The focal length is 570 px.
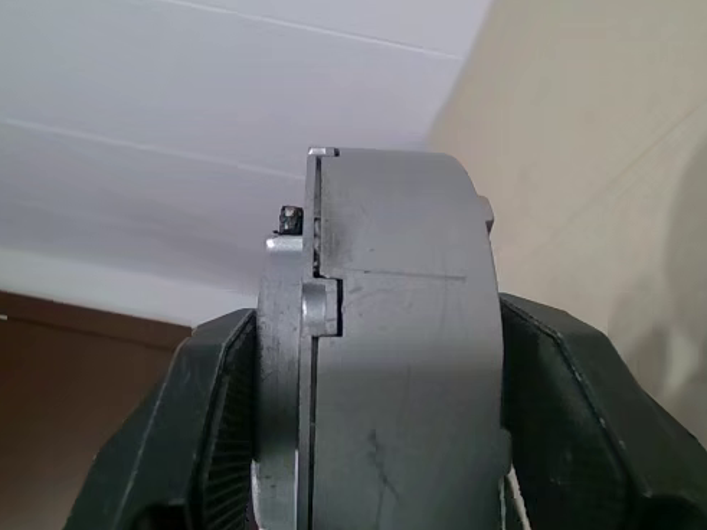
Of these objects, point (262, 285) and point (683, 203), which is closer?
point (262, 285)

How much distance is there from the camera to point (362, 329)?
0.267 ft

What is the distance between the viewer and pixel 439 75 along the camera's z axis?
2.353ft

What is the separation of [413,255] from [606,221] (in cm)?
26.1

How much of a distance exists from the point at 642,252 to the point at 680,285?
1.34 inches

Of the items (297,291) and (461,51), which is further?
(461,51)

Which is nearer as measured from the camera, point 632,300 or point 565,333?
point 565,333

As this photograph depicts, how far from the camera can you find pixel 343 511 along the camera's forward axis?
7.9 cm

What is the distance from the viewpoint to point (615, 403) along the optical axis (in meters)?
0.066

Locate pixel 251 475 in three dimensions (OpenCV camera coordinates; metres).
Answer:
(-0.015, 0.031, 0.082)

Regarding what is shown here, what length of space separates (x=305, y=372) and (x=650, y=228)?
9.82 inches

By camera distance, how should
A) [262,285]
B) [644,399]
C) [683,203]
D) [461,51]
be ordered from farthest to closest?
[461,51] > [683,203] > [262,285] > [644,399]

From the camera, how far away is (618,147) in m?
0.318

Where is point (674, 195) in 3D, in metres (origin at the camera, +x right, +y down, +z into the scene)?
(0.146, -0.032, 0.265)

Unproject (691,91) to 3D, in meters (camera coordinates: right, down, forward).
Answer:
(0.155, -0.080, 0.268)

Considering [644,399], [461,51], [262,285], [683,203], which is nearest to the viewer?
[644,399]

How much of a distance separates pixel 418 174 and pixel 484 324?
0.103 feet

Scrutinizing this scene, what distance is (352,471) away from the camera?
0.078 meters

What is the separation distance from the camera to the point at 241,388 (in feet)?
0.254

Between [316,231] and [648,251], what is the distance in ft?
0.771

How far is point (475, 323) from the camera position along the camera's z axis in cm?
8.3

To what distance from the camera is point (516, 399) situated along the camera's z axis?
0.280 feet
